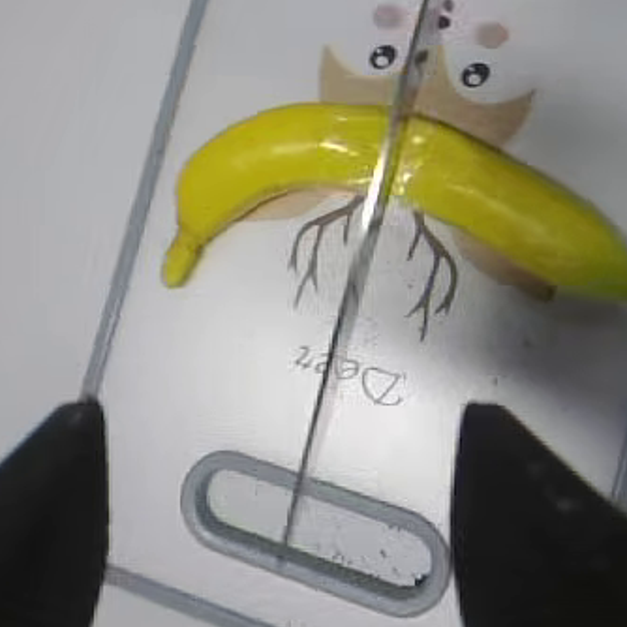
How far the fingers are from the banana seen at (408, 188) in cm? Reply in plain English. Around 23.2 cm, I'd say.
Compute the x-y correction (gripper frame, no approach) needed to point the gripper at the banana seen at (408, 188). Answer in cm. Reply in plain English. It's 5.0 cm to the right and 3.4 cm down in the gripper's frame.
